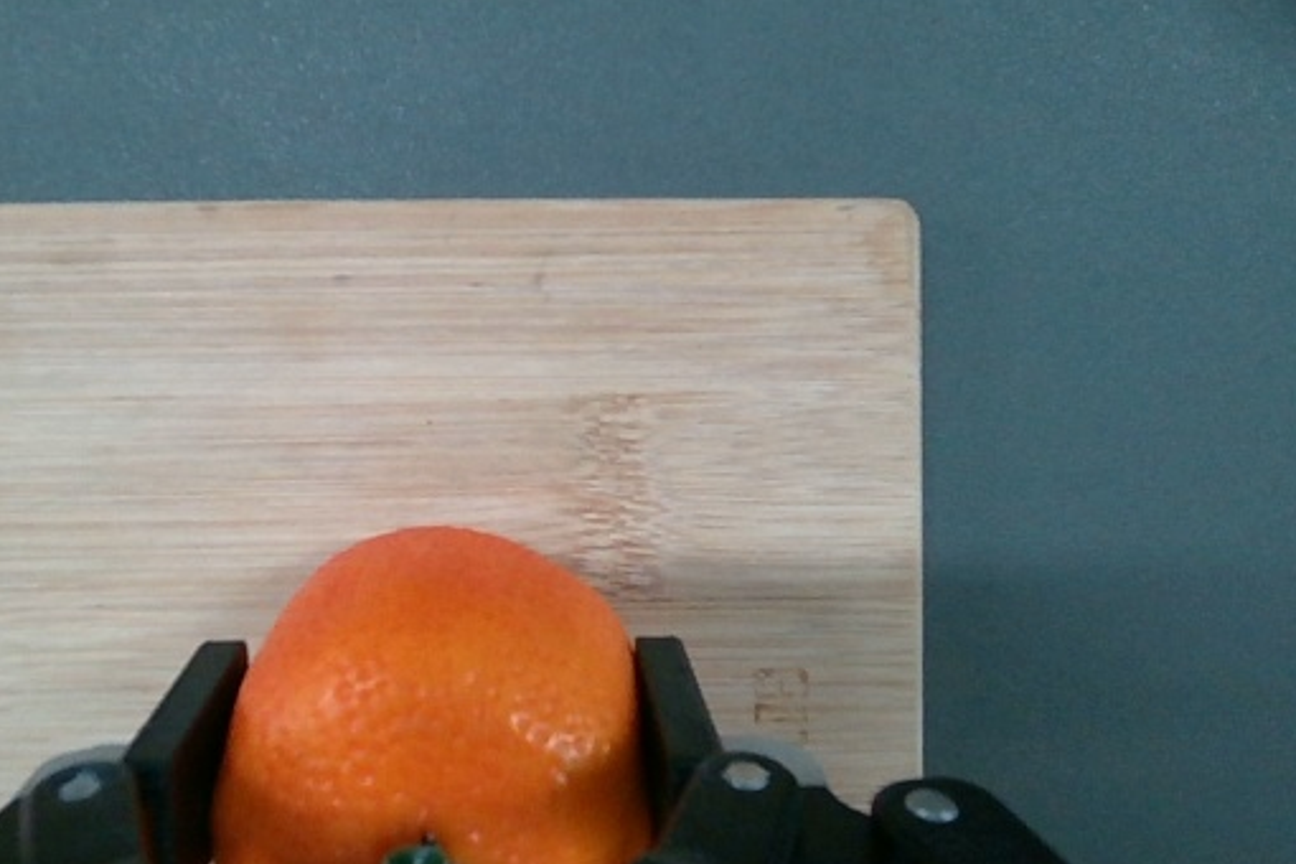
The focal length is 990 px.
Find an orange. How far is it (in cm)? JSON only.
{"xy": [433, 789], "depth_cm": 11.9}
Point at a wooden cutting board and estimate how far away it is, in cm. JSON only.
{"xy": [16, 456], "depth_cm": 17.7}
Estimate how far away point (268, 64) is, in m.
0.190
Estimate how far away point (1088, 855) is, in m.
0.194
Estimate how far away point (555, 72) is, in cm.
19.1
